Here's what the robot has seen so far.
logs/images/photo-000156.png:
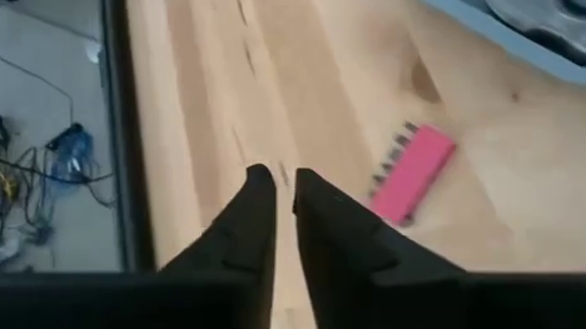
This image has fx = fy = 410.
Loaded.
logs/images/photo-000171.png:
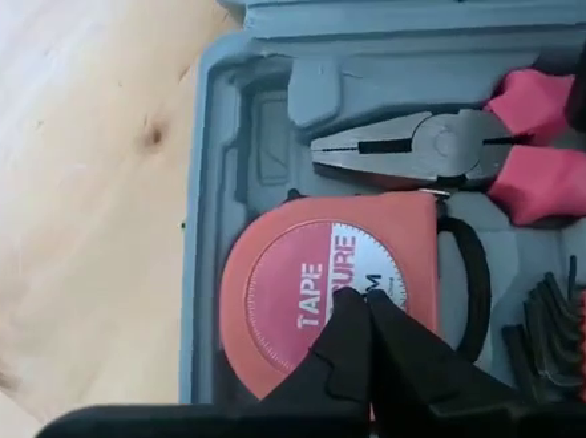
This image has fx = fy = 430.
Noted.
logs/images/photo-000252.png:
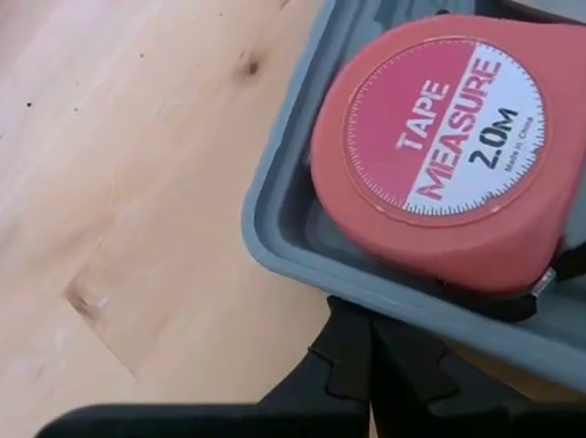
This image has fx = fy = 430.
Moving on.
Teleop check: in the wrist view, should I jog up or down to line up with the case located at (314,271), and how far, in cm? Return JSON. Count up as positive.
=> {"up_cm": 1.7}
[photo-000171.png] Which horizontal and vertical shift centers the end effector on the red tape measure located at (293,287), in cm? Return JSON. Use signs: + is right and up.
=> {"right_cm": -1.8, "up_cm": 0.9}
